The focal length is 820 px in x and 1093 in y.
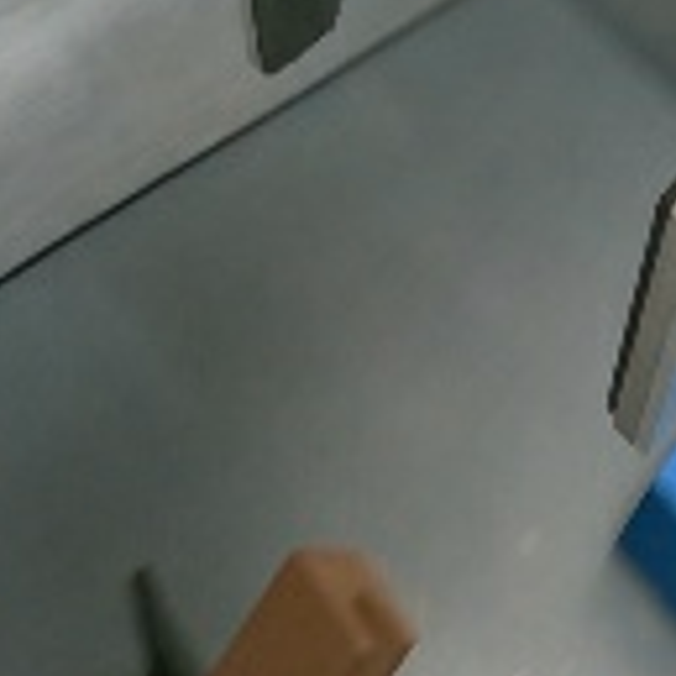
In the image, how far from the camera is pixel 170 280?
0.416 m

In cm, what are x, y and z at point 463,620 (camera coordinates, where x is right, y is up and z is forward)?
(5.4, -9.1, 34.7)

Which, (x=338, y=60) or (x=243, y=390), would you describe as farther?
(x=338, y=60)

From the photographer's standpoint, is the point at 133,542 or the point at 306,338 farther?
the point at 306,338

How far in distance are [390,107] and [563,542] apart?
0.225 meters

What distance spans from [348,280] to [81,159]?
140mm

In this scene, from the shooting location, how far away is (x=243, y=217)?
0.439 metres

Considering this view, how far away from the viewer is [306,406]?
38.9 cm

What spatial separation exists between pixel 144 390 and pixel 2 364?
6.4 cm

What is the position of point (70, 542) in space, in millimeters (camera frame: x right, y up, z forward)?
(-110, -64, 349)

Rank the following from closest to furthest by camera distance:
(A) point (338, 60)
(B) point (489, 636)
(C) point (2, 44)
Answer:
(B) point (489, 636) → (C) point (2, 44) → (A) point (338, 60)

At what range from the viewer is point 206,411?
38.3 centimetres

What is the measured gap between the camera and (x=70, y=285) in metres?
0.410

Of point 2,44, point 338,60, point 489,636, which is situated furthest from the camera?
point 338,60

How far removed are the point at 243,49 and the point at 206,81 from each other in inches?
1.05

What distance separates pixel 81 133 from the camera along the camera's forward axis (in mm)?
418

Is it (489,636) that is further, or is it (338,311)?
(338,311)

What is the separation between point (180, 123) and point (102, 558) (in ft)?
0.599

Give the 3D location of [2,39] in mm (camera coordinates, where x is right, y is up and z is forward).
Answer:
(-157, 106, 400)

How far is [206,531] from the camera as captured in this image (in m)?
0.356

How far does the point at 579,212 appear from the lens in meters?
0.465

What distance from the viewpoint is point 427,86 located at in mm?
502

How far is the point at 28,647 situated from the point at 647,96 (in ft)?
1.407
